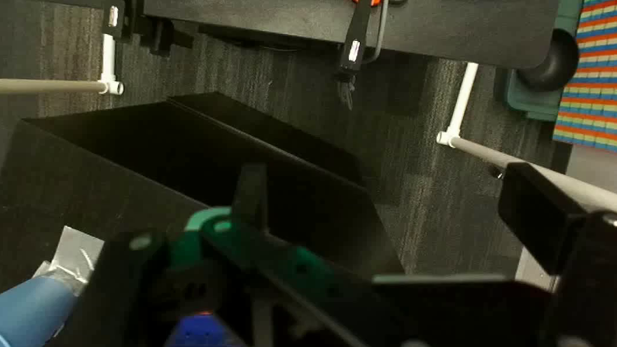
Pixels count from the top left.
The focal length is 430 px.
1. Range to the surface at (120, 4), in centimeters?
45.7
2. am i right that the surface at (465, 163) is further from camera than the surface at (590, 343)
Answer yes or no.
Yes
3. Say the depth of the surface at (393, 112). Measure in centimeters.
133.2
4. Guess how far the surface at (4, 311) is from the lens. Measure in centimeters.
38.6
